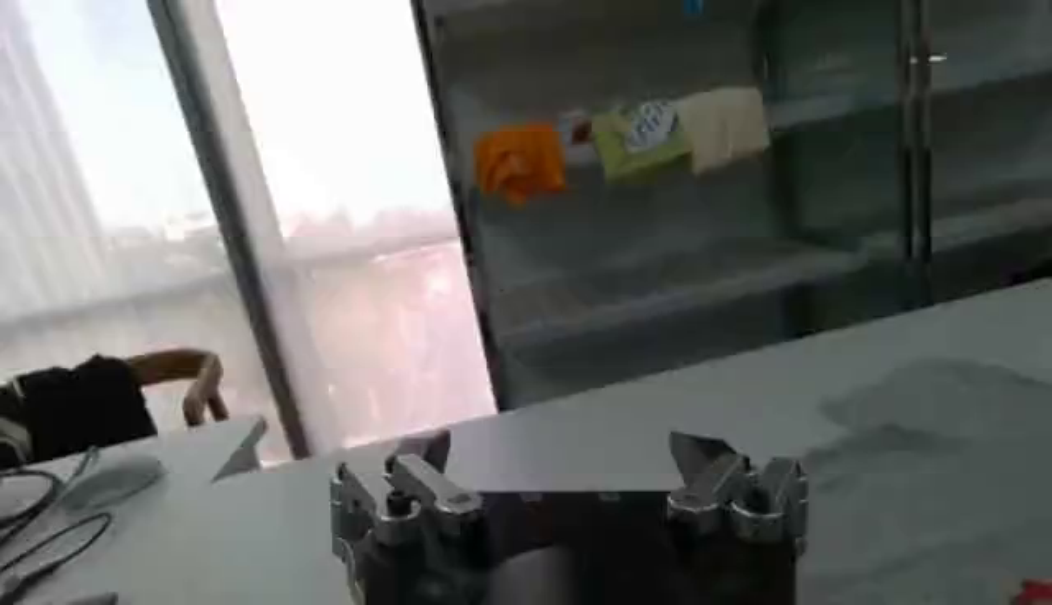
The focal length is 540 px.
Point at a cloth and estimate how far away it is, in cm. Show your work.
Pixel: (720, 114)
Endpoints: (715, 90), (734, 160)
Size in pixels = sqrt((734 - 715)^2 + (160 - 90)^2) = 73 px
Real size ≈ 15.5 cm
Distance = focal length * real size / size in pixels = 540 * 15.5 / 73 = 114.7 cm
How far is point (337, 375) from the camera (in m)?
1.799
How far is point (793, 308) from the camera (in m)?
1.647
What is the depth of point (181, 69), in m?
1.539
